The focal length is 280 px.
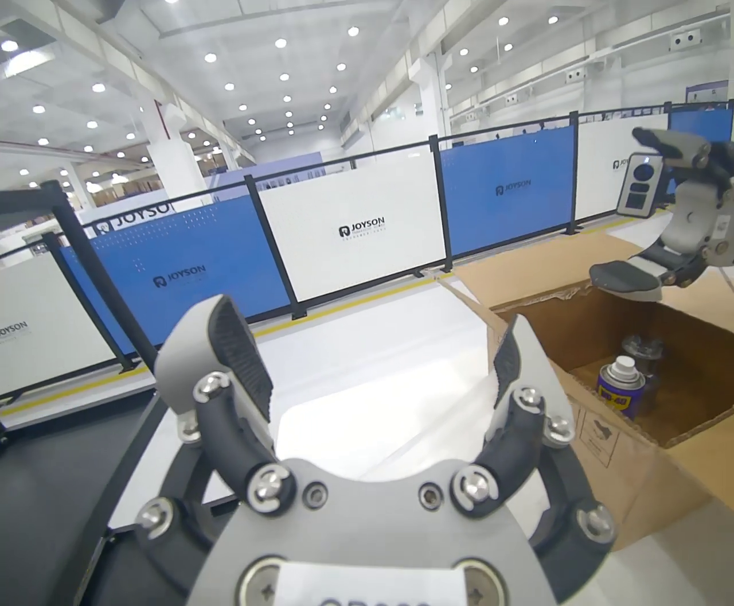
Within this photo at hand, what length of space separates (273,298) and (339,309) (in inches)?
23.04

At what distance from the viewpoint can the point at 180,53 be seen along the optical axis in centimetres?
340.4

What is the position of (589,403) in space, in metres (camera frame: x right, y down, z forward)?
(0.180, 0.084, 0.221)

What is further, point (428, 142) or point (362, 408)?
point (428, 142)

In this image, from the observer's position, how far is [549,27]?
5027 millimetres

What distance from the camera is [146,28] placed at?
309.5cm

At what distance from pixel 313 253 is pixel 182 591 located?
237.1 centimetres

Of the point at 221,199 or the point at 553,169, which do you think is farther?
the point at 553,169

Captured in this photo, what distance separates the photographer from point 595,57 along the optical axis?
4.638 metres

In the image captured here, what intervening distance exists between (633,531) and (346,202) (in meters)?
2.324

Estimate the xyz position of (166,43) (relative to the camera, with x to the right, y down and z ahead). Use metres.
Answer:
(-2.758, -3.433, 3.266)

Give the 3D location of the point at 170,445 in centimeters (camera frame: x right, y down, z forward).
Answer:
(-104.3, 72.5, 134.3)

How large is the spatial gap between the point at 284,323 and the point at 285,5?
15.239 feet

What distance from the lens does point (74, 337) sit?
1.923 m

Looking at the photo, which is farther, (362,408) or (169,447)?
(169,447)

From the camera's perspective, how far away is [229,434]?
0.215 ft

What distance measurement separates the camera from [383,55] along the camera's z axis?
4597 mm

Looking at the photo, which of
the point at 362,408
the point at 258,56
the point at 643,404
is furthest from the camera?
the point at 258,56

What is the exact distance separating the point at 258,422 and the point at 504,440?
71 millimetres

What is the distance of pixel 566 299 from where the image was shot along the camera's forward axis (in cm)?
38.2

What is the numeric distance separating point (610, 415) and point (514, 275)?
259 millimetres

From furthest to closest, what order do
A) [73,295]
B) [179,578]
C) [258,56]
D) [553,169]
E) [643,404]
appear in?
[258,56], [553,169], [73,295], [643,404], [179,578]

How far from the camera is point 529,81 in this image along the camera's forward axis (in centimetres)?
527.1
